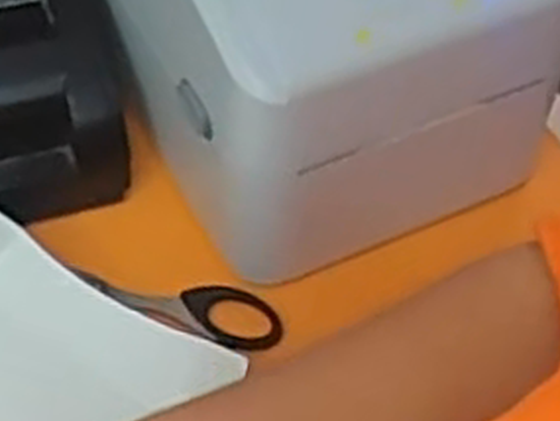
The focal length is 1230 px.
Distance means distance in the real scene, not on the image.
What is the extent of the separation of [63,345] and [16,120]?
0.11 m

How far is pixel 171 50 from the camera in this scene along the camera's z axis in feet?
1.75

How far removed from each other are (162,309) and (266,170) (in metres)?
0.09

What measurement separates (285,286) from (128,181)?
9.5 cm

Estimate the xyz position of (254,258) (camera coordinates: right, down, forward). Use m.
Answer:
(-0.012, 0.022, 0.578)

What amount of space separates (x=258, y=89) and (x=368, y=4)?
0.06 meters

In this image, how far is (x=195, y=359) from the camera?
52.1 centimetres

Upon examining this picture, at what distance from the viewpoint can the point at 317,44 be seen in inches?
18.84

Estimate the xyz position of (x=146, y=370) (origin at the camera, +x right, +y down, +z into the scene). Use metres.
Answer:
(-0.057, 0.068, 0.524)

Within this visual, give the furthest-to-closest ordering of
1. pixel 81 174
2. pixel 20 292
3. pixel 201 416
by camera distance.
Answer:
pixel 81 174
pixel 20 292
pixel 201 416

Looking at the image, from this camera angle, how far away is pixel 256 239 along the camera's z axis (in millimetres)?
569

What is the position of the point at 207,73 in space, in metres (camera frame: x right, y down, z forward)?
(-0.030, -0.056, 0.504)

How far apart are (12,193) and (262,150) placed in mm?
145

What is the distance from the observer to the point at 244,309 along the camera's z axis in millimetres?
562

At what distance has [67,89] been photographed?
569mm

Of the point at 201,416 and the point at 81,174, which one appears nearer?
the point at 201,416

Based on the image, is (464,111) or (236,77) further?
(464,111)

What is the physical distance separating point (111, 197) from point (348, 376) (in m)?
0.26

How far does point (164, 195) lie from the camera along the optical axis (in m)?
0.61

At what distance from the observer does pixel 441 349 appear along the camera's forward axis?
379 millimetres

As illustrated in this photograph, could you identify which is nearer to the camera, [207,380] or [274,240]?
[207,380]

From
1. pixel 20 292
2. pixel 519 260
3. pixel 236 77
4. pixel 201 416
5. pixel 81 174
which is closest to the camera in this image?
pixel 201 416

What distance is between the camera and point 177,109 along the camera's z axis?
0.55 meters
